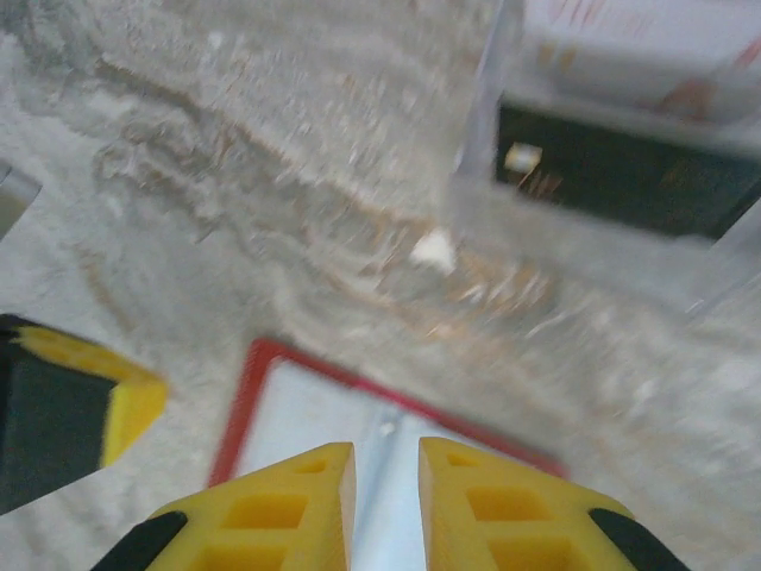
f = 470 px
> I want to know the distance between the gripper fingertips and the card holder at column 299, row 411. Reply in plain English.
I estimate 5.7 inches.
> Within 2 inches, is the end effector aimed at the credit cards at column 618, row 179? Write 1 for yes and 0 for no.
0
> Please estimate how far the credit cards at column 618, row 179 lies ahead of the gripper tips along its pointing axis. Reply in plain English.
3.7 inches ahead.
